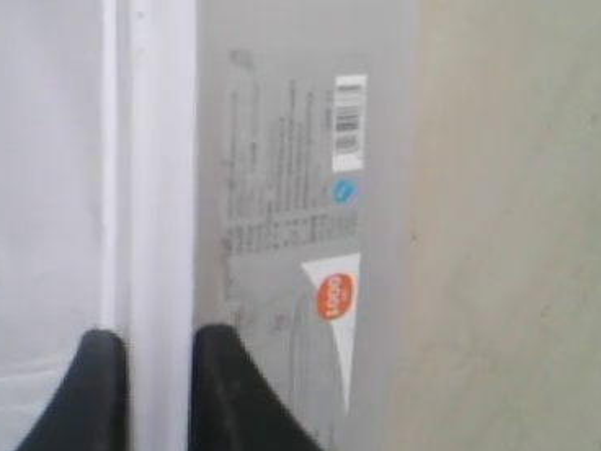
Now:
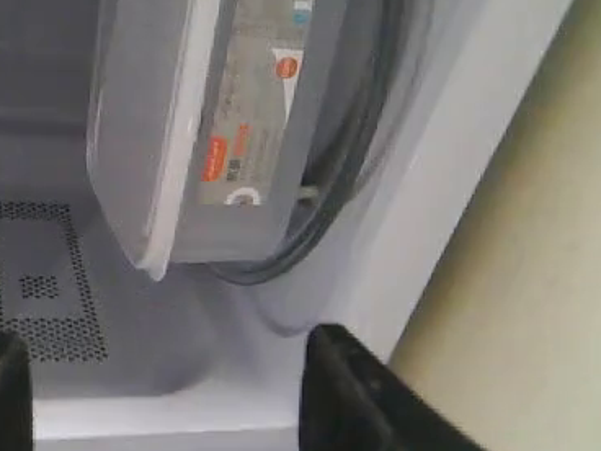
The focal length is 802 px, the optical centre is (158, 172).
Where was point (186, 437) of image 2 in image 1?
out of view
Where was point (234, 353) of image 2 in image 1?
out of view
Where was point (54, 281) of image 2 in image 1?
out of view
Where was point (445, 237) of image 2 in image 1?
out of view
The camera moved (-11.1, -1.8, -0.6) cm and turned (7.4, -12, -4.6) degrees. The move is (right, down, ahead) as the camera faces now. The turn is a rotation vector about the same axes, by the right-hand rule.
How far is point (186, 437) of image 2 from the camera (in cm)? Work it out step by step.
Same point in image 1: out of view, so can't triangulate
Depth ≈ 33.4 cm
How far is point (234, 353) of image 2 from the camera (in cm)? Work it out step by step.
Same point in image 1: out of view, so can't triangulate
Depth ≈ 38.6 cm
